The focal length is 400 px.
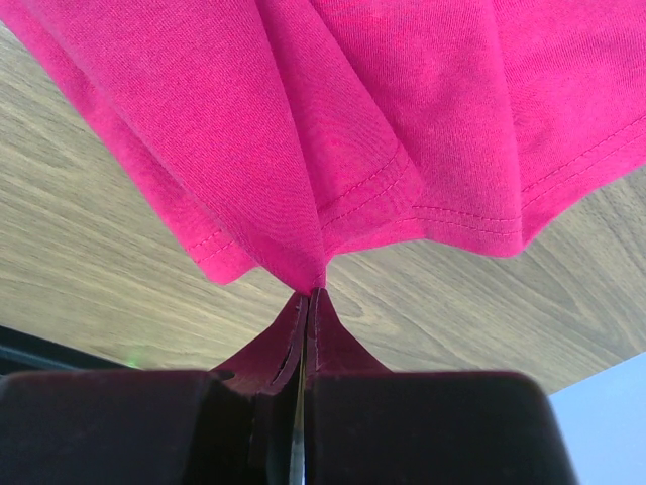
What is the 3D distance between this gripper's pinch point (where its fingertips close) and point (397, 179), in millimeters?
55

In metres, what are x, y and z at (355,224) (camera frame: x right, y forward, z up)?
(0.012, 0.159, 0.008)

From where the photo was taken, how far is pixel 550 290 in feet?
0.738

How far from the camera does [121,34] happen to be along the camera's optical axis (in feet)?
0.332

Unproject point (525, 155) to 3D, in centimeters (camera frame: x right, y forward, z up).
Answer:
(8.3, 16.4, 3.7)

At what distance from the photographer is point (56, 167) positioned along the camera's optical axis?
5.66 inches

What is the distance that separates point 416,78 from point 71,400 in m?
0.129

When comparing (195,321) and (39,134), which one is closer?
(39,134)

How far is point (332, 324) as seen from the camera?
0.350 feet

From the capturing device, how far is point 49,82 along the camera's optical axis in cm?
12.4

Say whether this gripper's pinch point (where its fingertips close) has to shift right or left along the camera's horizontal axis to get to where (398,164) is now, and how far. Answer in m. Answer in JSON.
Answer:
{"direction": "right", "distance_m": 0.032}

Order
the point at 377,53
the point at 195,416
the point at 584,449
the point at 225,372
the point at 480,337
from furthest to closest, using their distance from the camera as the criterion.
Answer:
the point at 584,449 > the point at 480,337 > the point at 377,53 > the point at 225,372 > the point at 195,416

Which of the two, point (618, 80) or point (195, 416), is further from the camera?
point (618, 80)

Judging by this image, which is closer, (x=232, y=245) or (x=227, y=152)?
(x=227, y=152)

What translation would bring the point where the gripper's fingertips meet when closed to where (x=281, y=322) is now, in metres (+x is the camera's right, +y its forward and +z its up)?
(-0.007, -0.040, -0.002)

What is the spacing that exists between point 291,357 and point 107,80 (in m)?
0.089

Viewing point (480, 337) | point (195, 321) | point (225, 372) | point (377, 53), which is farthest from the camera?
point (480, 337)

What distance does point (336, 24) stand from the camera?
118mm

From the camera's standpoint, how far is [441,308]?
0.226m

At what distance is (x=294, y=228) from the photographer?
0.466 ft

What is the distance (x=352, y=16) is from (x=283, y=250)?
78 mm

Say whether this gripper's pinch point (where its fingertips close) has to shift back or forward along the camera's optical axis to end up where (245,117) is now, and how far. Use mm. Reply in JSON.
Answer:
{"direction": "back", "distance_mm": 31}

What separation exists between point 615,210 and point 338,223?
0.136m

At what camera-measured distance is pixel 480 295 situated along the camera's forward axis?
221 mm

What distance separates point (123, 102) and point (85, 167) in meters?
0.048

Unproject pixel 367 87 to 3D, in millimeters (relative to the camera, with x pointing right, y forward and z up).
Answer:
(14, 134, 53)

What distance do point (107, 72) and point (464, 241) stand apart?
141mm
